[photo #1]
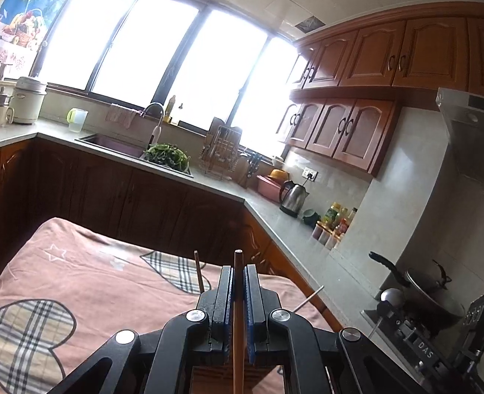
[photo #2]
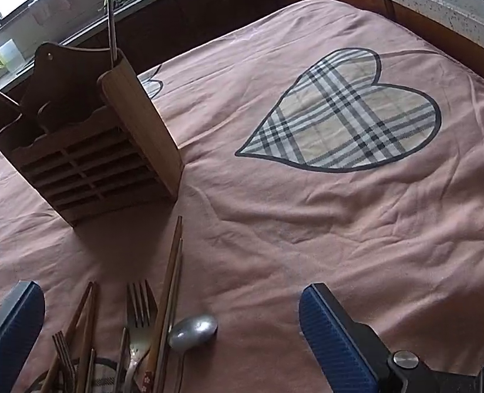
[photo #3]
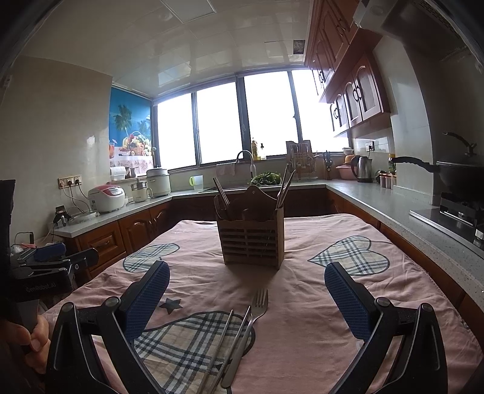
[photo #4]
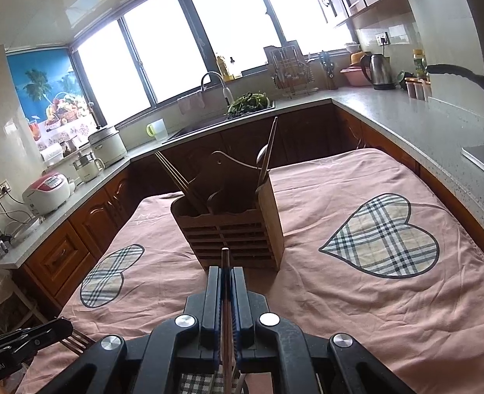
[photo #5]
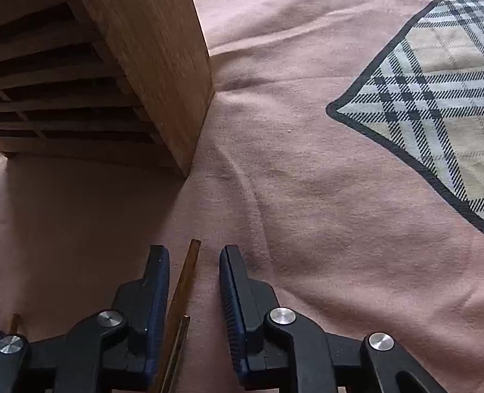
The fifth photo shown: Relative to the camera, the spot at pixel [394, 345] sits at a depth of 7 cm.
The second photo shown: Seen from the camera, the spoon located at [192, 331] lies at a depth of 22 cm.
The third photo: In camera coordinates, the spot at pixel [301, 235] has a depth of 58 cm.
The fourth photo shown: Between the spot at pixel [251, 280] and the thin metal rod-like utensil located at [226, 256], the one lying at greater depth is the spot at pixel [251, 280].
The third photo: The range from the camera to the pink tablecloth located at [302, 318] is 24 cm.
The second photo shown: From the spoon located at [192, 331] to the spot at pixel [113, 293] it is 10 cm.
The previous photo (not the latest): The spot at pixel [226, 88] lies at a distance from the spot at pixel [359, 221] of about 160 cm.
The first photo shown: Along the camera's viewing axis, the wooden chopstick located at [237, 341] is 10 cm out.
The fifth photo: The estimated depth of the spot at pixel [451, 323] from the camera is 10 cm.
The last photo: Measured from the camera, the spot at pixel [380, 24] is 17 cm away.
